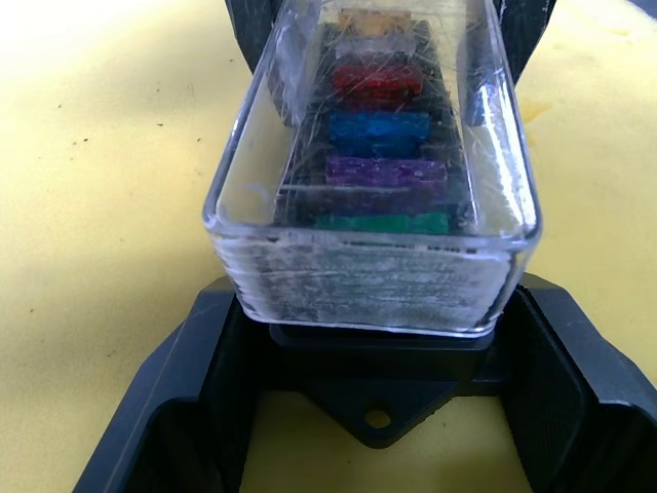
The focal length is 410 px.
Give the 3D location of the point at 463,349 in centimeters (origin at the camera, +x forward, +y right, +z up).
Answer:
(6.5, 2.2, -1.7)

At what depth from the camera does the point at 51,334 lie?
0.093 meters

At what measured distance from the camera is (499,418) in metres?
0.079

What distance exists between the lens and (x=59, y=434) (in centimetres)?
8.0

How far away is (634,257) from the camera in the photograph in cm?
10.6

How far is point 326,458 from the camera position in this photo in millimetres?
80

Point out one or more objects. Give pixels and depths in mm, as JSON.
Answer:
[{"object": "fuse box", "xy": [375, 350], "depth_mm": 66}]

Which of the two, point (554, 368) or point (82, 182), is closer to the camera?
point (554, 368)

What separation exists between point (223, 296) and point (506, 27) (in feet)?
0.273

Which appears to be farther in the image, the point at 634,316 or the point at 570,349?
the point at 634,316

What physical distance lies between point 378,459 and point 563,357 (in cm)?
4.1

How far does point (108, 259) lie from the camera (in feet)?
0.349

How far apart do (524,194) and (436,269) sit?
18 millimetres

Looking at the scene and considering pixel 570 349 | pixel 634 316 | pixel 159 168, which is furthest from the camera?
pixel 159 168

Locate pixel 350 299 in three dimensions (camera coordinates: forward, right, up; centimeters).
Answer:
(6.2, 0.3, -0.8)

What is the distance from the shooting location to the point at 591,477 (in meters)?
0.061

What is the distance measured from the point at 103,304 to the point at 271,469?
2.21 inches

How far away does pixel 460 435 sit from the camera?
8.1 cm
